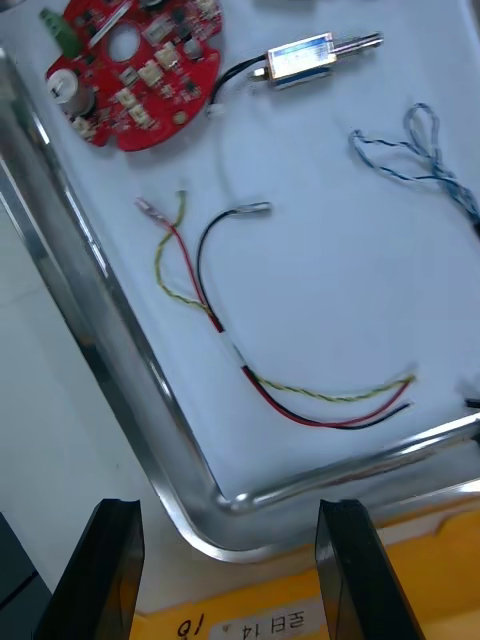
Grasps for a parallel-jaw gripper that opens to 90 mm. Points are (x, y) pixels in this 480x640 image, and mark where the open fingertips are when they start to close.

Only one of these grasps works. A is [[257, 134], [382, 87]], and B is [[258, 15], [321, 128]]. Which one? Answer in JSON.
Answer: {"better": "B", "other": "misses"}

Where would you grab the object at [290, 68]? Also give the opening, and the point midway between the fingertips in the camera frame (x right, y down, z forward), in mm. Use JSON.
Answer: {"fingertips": [[292, 24], [307, 107]], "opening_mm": 37, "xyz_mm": [33, -121, 187]}

